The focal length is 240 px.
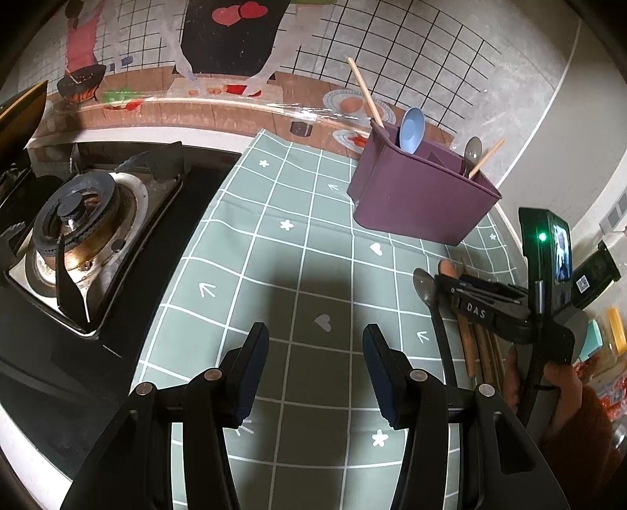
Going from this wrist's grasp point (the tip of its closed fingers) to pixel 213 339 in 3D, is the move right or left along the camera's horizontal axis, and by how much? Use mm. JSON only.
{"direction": "left", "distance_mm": 71}

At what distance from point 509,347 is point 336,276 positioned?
256 mm

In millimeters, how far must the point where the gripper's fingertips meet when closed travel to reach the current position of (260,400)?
68

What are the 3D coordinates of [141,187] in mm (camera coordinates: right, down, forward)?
(-192, -86, 210)

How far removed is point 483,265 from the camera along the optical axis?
12.06 inches

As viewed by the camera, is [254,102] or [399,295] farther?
[254,102]

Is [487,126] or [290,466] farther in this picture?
[487,126]

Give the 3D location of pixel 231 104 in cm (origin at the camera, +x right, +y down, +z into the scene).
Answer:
(-12.9, -25.0, 30.3)

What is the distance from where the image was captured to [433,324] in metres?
0.218

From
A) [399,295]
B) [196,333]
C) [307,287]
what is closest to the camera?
[196,333]

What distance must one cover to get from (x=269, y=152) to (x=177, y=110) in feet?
0.653

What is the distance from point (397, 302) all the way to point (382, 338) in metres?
0.137

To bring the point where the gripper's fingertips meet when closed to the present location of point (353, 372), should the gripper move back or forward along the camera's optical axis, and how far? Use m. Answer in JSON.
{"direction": "forward", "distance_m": 0.041}

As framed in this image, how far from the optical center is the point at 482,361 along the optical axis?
0.202 metres

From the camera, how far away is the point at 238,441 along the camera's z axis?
0.394ft

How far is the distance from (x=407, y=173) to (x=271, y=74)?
0.252m

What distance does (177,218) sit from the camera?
208 millimetres

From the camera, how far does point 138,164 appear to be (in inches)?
7.14

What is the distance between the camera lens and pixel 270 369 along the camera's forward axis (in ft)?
0.518

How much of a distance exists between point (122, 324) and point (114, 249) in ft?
0.237

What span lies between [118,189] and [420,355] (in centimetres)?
33.5

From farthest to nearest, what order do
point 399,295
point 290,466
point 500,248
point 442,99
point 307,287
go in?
point 500,248, point 442,99, point 399,295, point 307,287, point 290,466

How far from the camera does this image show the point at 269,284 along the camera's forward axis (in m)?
0.198

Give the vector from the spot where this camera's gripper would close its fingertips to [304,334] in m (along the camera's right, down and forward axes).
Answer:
(-0.007, 0.019, 0.051)

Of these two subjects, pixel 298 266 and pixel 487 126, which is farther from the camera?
pixel 487 126

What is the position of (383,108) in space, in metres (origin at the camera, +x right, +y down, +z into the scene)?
(0.105, -0.237, 0.302)

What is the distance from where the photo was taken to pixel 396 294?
0.750ft
